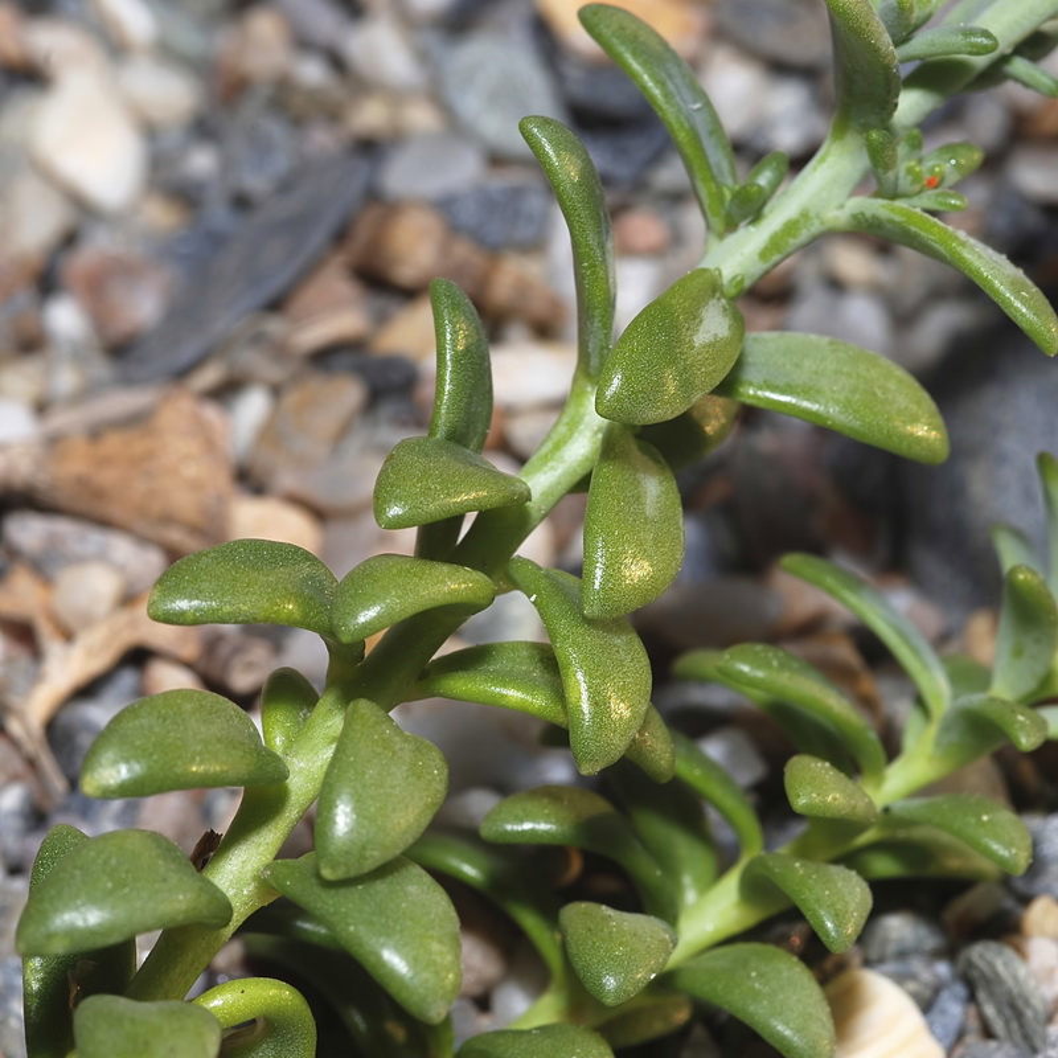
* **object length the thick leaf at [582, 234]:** 0.017 meters
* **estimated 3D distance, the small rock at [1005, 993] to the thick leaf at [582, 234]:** 0.065 meters
